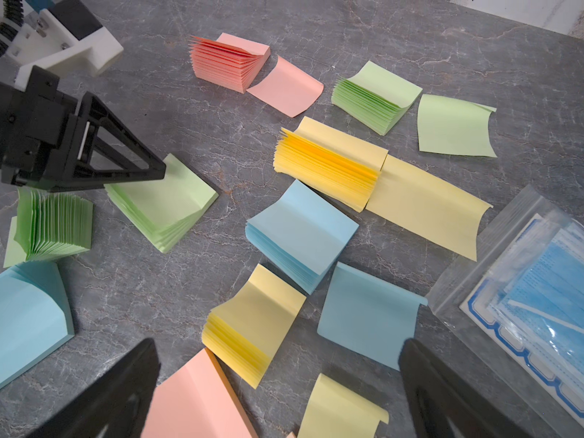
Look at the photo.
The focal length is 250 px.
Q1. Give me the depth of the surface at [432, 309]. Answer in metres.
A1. 0.228 metres.

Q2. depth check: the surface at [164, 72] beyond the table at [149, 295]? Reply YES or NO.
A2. YES.

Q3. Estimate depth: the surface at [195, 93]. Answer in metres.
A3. 0.335 metres.

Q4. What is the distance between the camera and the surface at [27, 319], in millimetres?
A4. 206 millimetres.

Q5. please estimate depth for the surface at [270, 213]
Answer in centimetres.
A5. 24.5 centimetres.

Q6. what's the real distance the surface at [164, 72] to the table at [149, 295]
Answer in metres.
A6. 0.301 metres.

